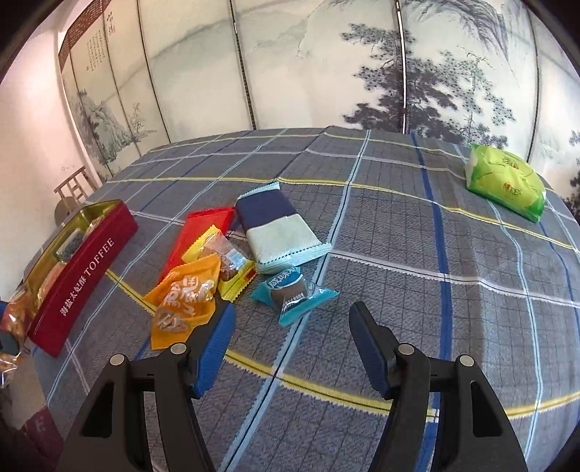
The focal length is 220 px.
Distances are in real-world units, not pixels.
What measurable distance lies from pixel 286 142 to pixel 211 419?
0.457 m

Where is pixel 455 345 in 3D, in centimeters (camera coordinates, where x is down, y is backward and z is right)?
(6.7, -10.9, 11.2)

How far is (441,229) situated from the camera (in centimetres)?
18.8

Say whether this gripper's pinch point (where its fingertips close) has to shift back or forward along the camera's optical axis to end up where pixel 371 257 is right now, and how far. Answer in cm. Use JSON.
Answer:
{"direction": "forward", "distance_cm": 5.0}

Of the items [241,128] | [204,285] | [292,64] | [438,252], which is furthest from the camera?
[241,128]

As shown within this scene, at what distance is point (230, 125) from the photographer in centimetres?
72.3

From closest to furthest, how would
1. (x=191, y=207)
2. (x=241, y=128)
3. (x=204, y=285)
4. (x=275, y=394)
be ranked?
(x=275, y=394) → (x=204, y=285) → (x=191, y=207) → (x=241, y=128)

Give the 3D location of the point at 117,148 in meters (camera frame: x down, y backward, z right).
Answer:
(-0.700, -1.128, -1.236)

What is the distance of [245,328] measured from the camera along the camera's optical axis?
0.148 meters

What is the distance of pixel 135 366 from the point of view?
6.1 centimetres

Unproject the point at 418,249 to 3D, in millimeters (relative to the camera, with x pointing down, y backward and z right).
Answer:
(2, -176, 114)

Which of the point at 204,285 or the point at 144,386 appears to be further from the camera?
the point at 204,285

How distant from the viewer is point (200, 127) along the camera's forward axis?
76.9 centimetres

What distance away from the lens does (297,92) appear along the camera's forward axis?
1.842 feet

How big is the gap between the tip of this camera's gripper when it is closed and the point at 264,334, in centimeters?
3.3

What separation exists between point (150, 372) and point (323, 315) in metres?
0.115

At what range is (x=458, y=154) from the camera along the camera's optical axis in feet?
1.067

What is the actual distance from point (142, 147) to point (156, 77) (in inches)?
21.09

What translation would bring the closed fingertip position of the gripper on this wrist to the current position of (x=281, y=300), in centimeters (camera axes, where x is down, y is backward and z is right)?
(-0.4, -0.5, -0.7)

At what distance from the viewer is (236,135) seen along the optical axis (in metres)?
0.538

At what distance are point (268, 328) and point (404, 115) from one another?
0.632 m

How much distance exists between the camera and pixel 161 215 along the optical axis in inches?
11.20

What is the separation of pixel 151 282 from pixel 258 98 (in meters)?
0.676

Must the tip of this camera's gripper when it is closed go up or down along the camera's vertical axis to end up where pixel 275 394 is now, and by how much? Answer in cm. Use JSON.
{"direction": "down", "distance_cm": 5.1}

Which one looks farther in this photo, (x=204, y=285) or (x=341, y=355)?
(x=204, y=285)

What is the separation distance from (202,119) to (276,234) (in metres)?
0.815
